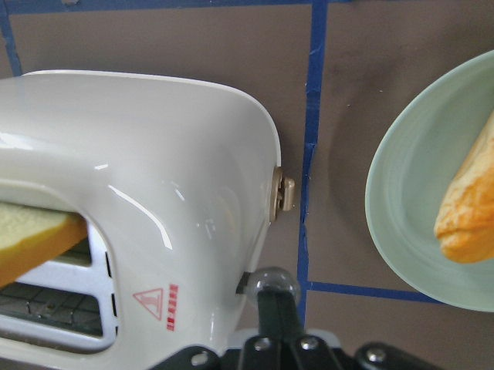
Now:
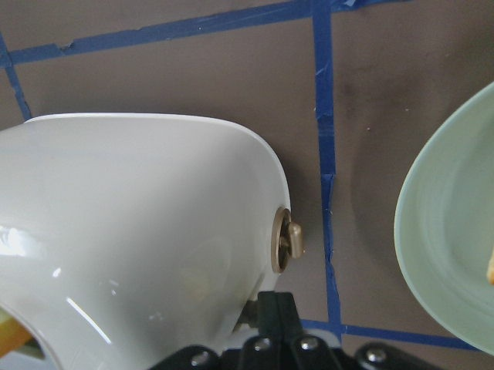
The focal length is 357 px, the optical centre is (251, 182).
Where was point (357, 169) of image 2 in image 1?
[336, 140]
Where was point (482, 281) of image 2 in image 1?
[427, 239]
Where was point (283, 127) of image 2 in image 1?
[276, 98]
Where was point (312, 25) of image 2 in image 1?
[311, 11]
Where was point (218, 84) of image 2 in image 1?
[221, 54]
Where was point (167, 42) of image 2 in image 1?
[177, 10]
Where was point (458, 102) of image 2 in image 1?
[422, 88]
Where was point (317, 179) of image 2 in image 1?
[301, 147]
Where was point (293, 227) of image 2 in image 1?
[288, 181]
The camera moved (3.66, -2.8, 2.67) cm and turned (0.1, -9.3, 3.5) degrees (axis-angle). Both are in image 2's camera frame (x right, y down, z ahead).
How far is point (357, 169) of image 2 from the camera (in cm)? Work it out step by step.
In image 1: (336, 140)
Lens distortion: small
With the camera's turn undone = (336, 140) rotated by (-0.1, 9.3, -3.5) degrees = (397, 131)
Shift in x = 397 - 357 = 40 px
Pixels from centre = 397 - 251 = 146 px
Depth = (focal length * move right - pixels from centre * move ahead) / shift = (357 * 3.66 - 146 * 2.67) / 40 = (1306.62 - 389.82) / 40 = 916.8 / 40 = 22.9 cm
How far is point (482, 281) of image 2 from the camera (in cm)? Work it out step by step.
In image 1: (427, 239)
Lens distortion: small
With the camera's turn undone = (427, 239) rotated by (-0.1, 9.3, -3.5) degrees = (510, 232)
Shift in y = 232 - 281 = -49 px
Pixels from centre = 232 - 182 = 50 px
Depth = (focal length * move down - pixels from centre * move ahead) / shift = (357 * (-2.8) - 50 * 2.67) / (-49) = (-999.6 - 133.5) / (-49) = -1133.1 / (-49) = 23.1 cm
